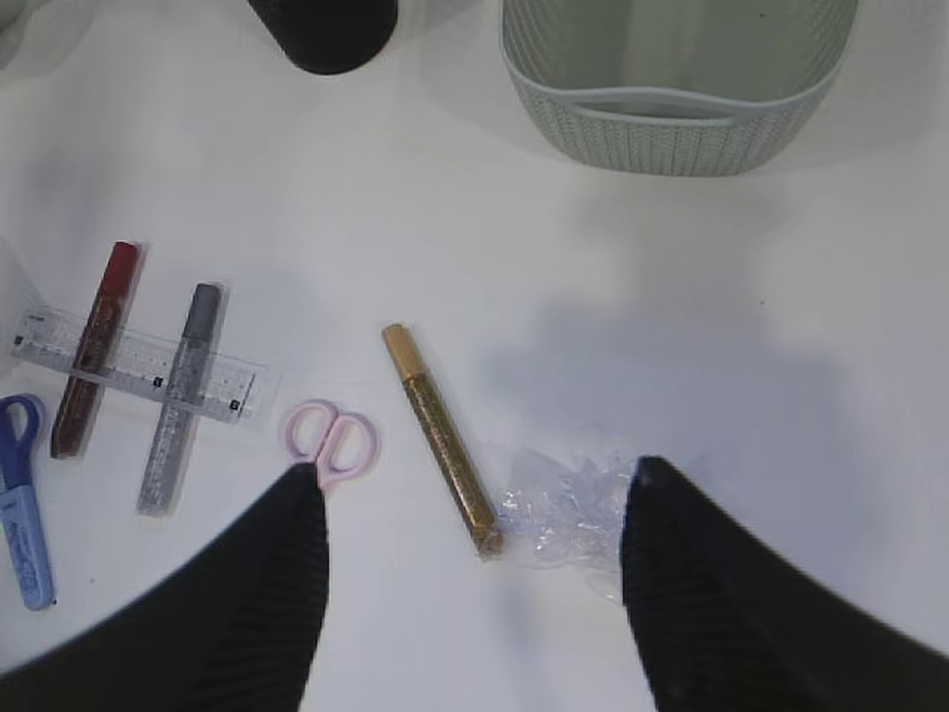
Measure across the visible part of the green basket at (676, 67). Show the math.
Actual span ≈ 13.0 cm
Edge pixels: (515, 88), (828, 88)
Apparent span = 828 − 515 = 313 px
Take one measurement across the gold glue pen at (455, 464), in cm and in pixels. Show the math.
Actual span ≈ 13.0 cm
Edge pixels: (391, 324), (496, 553)
Apparent span = √((496 − 391)² + (553 − 324)²) = 252 px
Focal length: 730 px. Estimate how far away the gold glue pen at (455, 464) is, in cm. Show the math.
Depth = focal length × actual span / apparent span = 730 × 13.0 / 252 = 37.7 cm
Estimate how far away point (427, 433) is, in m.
0.370
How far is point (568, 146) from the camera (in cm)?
37.7
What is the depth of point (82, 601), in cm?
39.4
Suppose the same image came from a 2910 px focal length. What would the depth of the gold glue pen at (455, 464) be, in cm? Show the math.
Depth = focal length × actual span / apparent span = 2910 × 13.0 / 252 = 150.1 cm
